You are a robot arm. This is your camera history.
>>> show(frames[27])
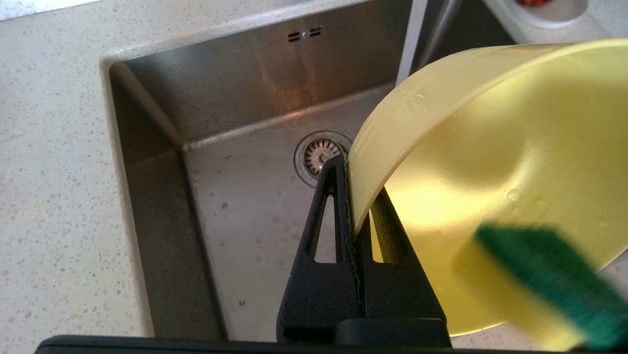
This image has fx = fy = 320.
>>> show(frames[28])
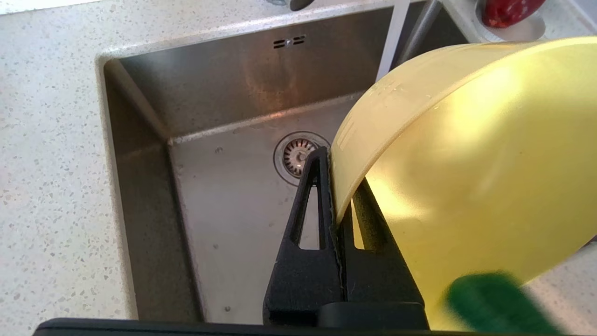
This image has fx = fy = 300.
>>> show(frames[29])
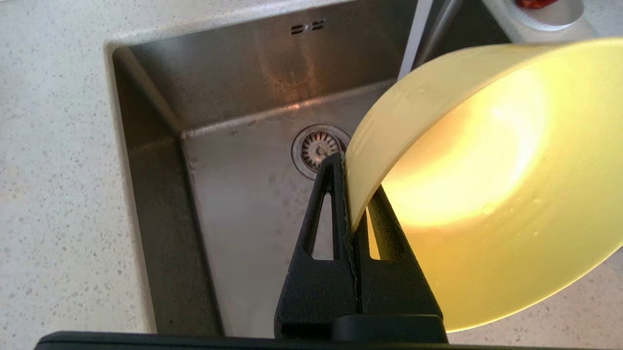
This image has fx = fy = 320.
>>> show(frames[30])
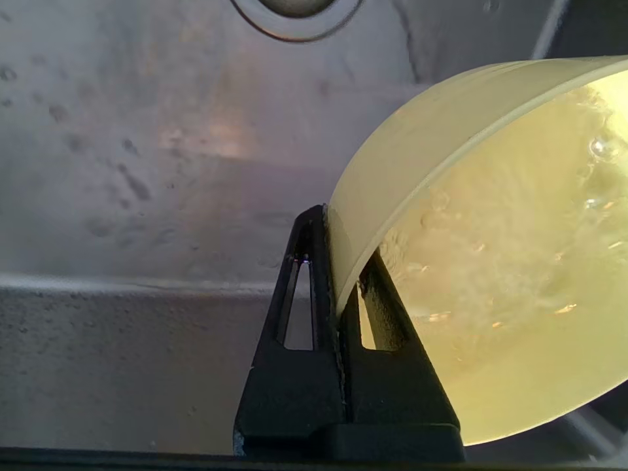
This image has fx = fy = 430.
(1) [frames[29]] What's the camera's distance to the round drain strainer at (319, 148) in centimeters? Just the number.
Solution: 56.3
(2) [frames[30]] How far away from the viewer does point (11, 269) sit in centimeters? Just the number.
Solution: 29.1
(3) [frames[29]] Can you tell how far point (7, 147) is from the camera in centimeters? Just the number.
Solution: 30.7
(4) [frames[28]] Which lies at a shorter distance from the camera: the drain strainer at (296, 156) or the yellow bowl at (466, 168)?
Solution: yellow bowl
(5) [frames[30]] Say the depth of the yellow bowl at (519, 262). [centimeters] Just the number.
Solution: 16.2
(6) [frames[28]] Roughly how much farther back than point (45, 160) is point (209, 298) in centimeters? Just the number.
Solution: 15.4
